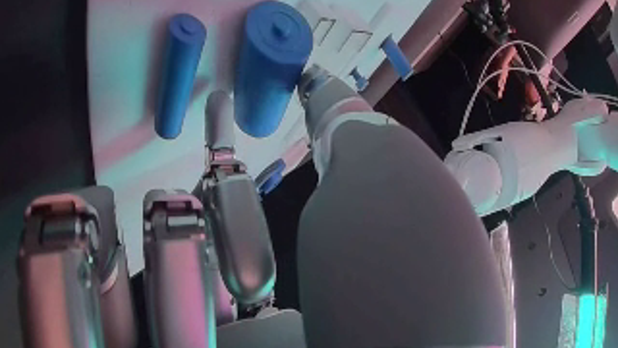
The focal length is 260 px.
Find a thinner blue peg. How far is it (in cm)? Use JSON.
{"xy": [178, 74], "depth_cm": 8.9}
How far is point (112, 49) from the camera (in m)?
0.081
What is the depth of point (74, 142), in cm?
9.7
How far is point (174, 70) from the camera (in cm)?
8.8
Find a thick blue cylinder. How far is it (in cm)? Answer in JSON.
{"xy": [271, 64], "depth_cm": 10.9}
